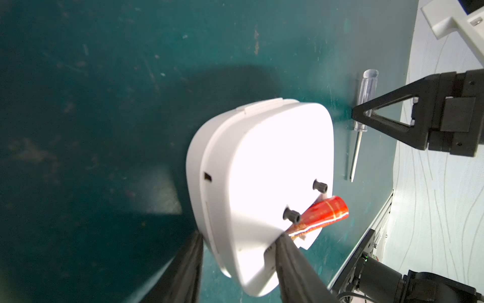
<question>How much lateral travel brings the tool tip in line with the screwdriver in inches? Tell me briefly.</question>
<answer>Looks like 6.6 inches right.</answer>
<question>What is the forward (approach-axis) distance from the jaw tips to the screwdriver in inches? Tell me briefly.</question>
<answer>Roughly 6.7 inches.</answer>
